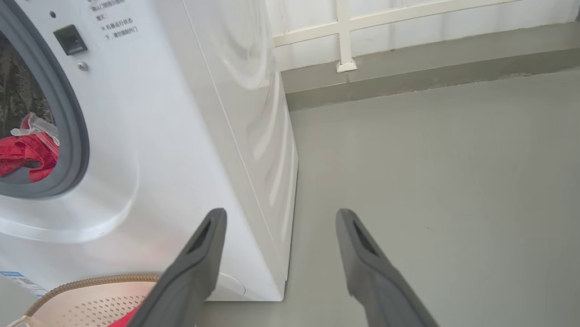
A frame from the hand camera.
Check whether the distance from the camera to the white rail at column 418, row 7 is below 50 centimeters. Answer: no
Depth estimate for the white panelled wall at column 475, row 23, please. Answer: 115.2 centimeters
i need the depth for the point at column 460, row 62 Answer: 99.3 centimeters
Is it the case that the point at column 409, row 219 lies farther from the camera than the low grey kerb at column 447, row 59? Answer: no
